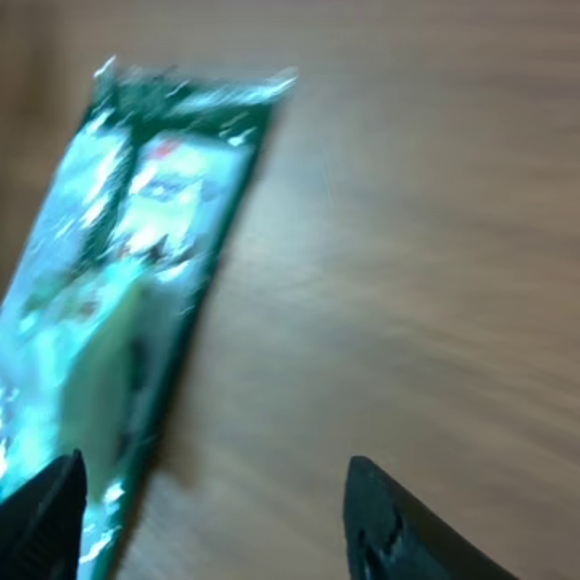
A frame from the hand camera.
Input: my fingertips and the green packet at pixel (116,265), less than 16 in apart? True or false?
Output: true
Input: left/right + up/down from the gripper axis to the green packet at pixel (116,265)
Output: 2.1 in to the left; 1.3 in down
